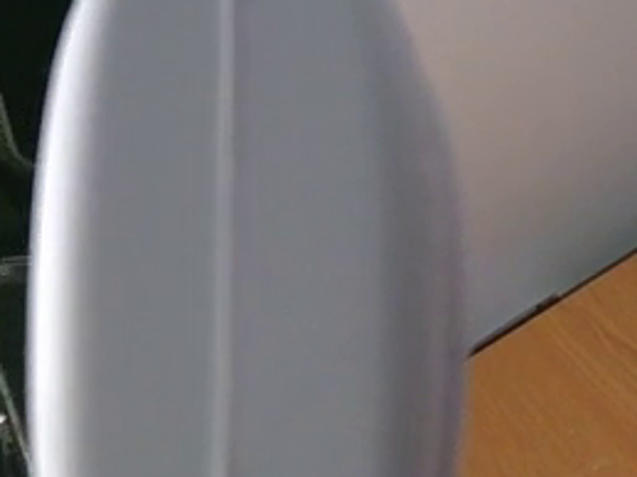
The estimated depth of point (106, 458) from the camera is 5.8 centimeters.
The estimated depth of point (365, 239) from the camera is 6.6 centimeters.
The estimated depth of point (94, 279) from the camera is 6.1 centimeters.
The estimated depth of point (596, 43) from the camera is 75.7 centimeters.
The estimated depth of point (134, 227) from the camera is 6.3 centimeters.
